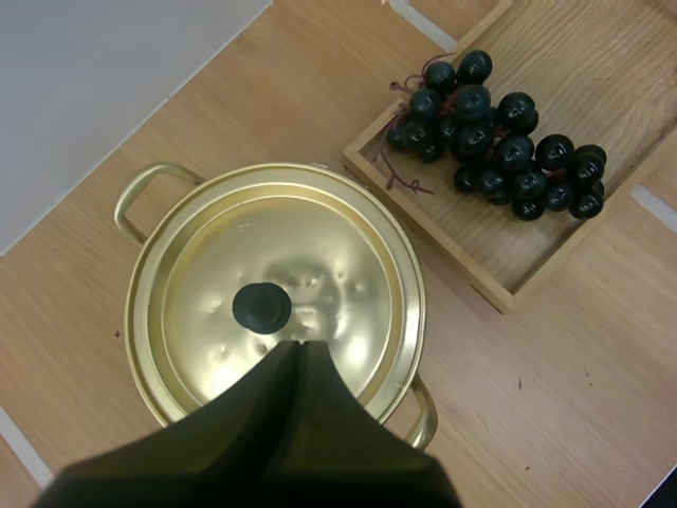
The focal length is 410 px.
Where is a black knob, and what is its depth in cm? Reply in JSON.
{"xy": [261, 306], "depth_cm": 20.3}
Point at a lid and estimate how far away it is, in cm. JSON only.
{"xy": [294, 228], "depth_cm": 24.0}
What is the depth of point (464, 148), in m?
0.261
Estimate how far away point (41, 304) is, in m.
0.318
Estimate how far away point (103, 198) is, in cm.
32.9
